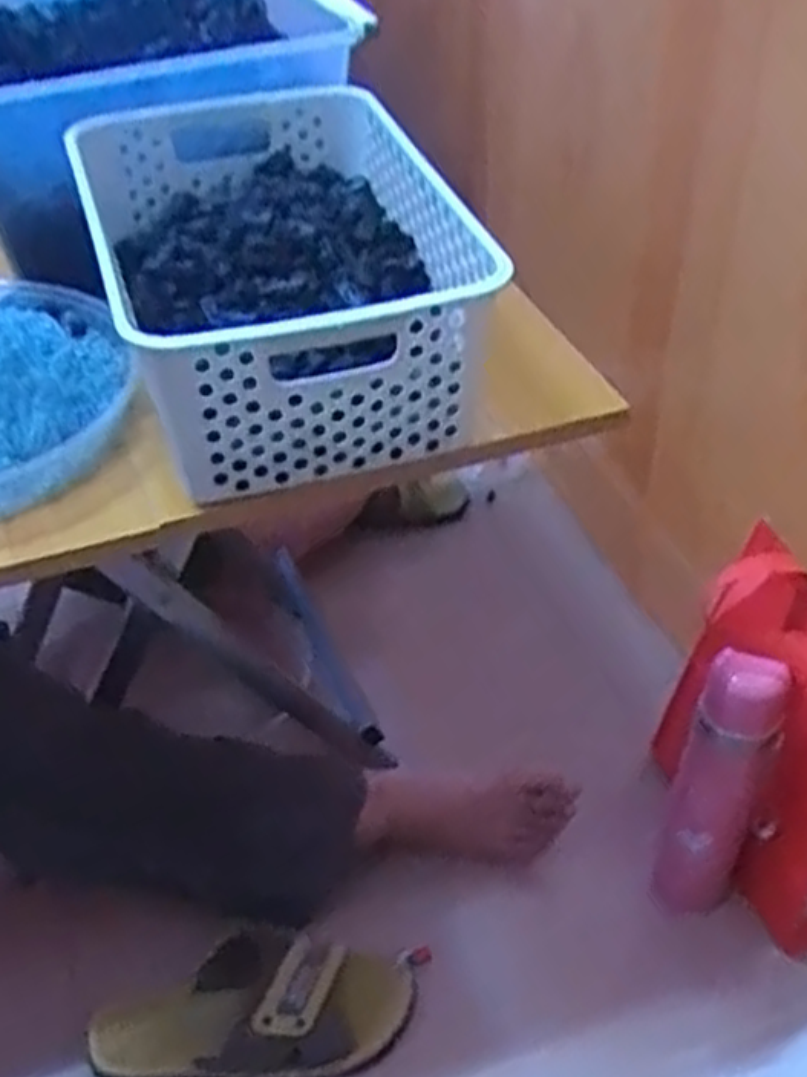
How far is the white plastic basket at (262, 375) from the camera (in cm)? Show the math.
Edge pixels: (112, 322), (498, 243)
True size ≈ 24.9 cm
Size in the image = sqrt((498 - 112)^2 + (322 - 243)^2) = 394 px
Focal length ≈ 1110 px
Distance from the camera = focal length * true size / size in the image = 1110 * 24.9 / 394 = 70.1 cm
